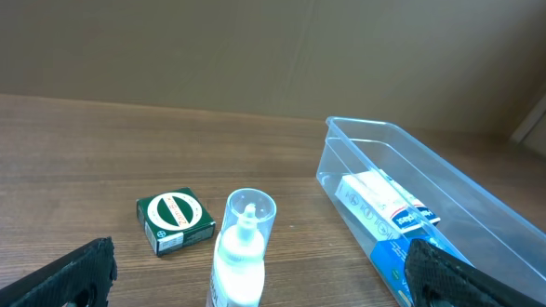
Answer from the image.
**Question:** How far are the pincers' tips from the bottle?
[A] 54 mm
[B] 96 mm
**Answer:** B

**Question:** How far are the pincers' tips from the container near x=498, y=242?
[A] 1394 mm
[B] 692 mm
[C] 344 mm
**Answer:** C

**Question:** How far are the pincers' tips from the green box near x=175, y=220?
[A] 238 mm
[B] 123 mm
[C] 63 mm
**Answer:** A

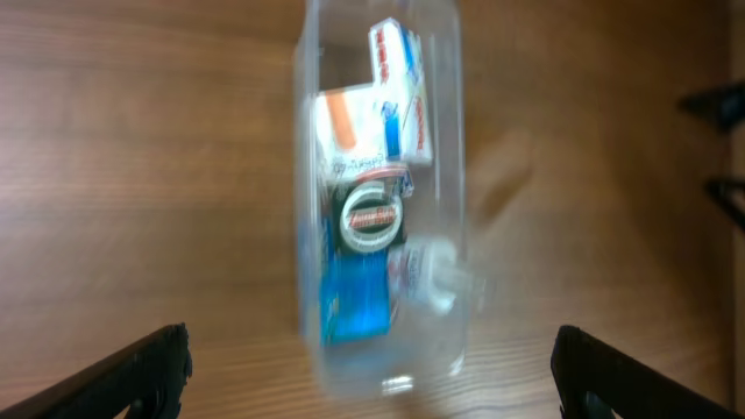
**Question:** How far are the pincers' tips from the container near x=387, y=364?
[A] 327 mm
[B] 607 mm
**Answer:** A

